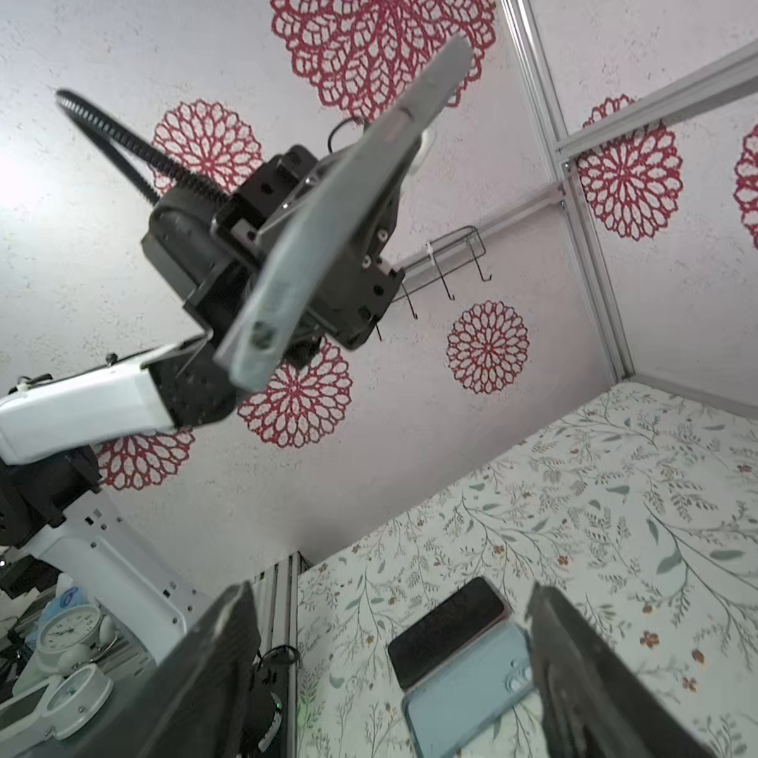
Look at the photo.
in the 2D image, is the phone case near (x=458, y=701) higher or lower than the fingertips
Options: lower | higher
lower
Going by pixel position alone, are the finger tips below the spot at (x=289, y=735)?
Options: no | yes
no
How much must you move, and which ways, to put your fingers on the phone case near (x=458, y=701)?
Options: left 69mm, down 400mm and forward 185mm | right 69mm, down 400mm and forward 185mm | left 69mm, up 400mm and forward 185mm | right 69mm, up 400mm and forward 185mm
right 69mm, down 400mm and forward 185mm
